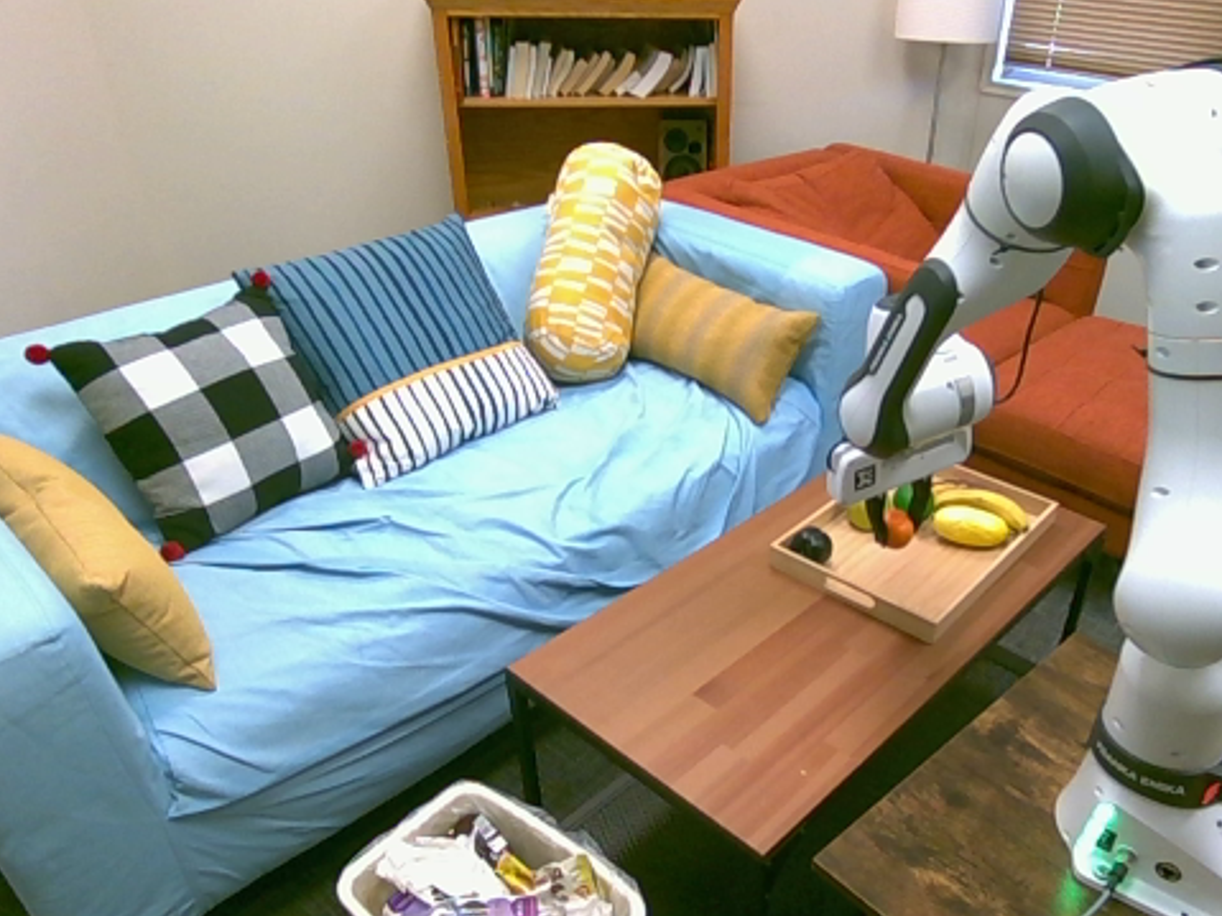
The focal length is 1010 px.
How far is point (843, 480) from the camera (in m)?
1.255
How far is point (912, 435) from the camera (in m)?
1.084
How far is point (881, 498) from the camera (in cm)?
130.8
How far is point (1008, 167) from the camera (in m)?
0.877
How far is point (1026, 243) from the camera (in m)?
0.899
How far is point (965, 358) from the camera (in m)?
1.107
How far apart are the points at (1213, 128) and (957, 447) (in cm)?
59.8
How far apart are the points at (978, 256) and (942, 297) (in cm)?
4.8
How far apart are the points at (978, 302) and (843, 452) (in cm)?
33.2
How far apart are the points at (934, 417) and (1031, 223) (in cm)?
25.2
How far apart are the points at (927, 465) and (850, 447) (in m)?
0.119
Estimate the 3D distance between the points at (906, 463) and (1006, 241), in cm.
41.2
